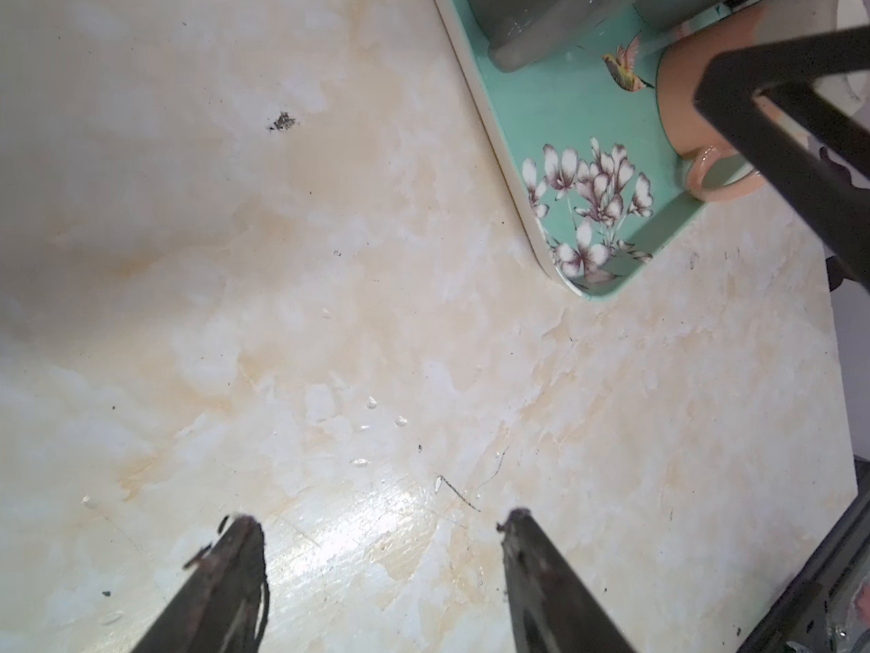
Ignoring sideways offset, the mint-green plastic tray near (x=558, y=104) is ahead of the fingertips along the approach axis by 9.4 in.
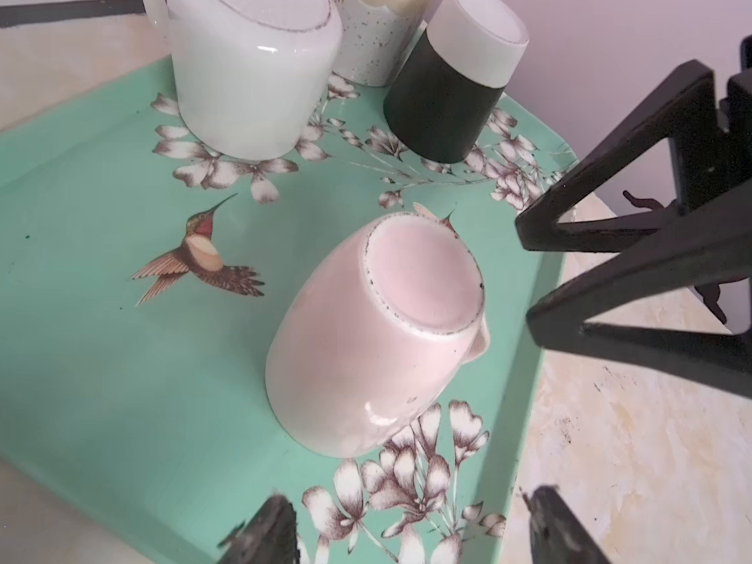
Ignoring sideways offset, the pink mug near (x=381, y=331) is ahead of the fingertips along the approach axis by 2.7 in.
